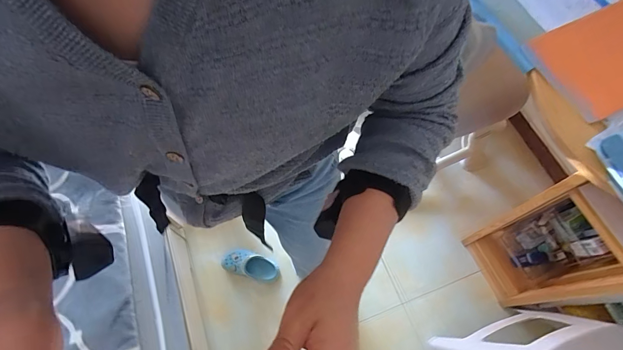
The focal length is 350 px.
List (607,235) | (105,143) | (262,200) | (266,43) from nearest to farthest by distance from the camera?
(266,43), (105,143), (262,200), (607,235)

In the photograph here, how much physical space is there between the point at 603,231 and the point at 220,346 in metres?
1.097

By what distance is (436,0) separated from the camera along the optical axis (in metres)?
0.214

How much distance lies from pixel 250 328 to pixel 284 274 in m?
0.229

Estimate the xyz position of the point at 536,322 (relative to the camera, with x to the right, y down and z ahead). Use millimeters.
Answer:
(660, 433, 1019)

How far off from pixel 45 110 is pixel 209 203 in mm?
221

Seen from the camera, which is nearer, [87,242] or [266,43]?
[266,43]

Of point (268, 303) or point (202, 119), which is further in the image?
point (268, 303)

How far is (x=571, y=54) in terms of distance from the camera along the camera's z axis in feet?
2.791

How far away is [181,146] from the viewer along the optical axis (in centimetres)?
25.9

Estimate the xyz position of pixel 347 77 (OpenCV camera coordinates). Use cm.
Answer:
(2.6, -7.1, 25.3)

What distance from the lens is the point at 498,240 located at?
1157mm

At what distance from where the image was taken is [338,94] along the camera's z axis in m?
0.264

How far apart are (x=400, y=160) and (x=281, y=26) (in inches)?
6.63

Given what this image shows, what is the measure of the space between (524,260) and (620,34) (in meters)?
0.670

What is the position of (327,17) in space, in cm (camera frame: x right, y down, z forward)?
(1.0, -9.5, 21.0)

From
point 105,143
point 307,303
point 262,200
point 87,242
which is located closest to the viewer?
point 307,303

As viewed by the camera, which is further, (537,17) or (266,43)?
(537,17)

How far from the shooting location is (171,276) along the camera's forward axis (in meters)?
0.949

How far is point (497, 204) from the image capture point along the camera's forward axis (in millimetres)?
1263

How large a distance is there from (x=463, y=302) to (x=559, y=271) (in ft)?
1.032

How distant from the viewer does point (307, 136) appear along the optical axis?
0.924 ft

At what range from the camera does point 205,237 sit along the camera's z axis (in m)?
1.286
